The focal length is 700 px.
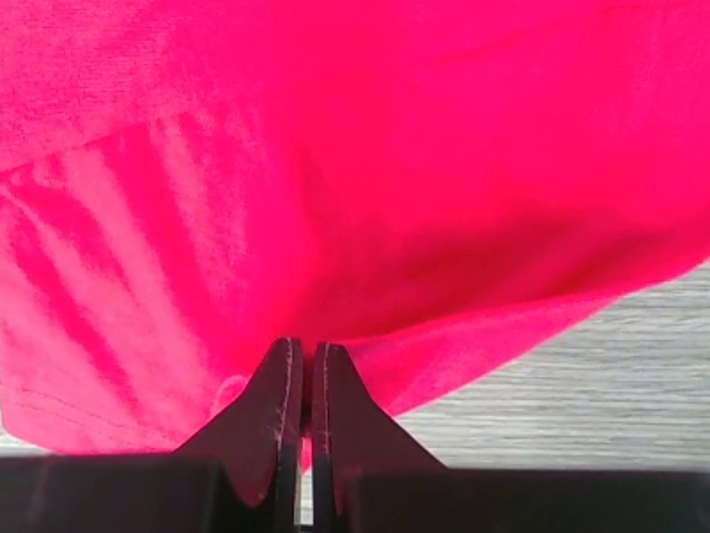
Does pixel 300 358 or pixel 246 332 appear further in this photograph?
pixel 246 332

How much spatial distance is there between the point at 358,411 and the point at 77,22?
13.1cm

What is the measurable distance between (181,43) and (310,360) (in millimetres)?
89

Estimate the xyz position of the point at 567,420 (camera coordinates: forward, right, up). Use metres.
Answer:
(0.206, 0.062, -0.045)

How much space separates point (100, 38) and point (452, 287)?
0.110 metres

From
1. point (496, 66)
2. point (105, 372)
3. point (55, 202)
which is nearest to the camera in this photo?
point (496, 66)

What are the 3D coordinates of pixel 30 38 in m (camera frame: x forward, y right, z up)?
(0.176, -0.084, 0.059)

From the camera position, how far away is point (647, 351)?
0.633ft

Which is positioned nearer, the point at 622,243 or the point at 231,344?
the point at 622,243

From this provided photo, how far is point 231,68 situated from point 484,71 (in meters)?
0.061

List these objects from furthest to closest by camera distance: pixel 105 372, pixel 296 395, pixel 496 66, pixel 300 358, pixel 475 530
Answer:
pixel 105 372 > pixel 496 66 > pixel 300 358 > pixel 296 395 > pixel 475 530

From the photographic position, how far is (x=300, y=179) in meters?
0.179

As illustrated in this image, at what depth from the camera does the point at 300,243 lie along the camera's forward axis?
185 millimetres

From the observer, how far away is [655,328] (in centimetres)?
19.0

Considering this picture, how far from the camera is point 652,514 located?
3.3 centimetres

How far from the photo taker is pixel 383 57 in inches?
6.48

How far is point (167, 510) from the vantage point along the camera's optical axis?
0.033 metres

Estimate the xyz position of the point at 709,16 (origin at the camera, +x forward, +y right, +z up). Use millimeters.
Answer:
(149, 74, 53)

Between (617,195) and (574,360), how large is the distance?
53 mm

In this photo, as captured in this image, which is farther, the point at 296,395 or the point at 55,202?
the point at 55,202

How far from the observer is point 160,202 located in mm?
189

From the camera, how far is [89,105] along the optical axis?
17.8 centimetres
